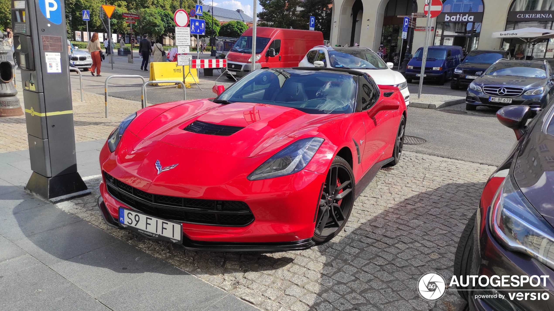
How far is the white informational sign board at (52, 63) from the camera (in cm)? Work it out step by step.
Edges: (53, 52), (53, 73)
Real size ≈ 19.4 cm
Size in pixels = 73 − 52 = 21 px
Focal length ≈ 410 px
Depth = focal length × real size ÷ size in pixels = 410 × 19.4 ÷ 21 = 378.8 cm
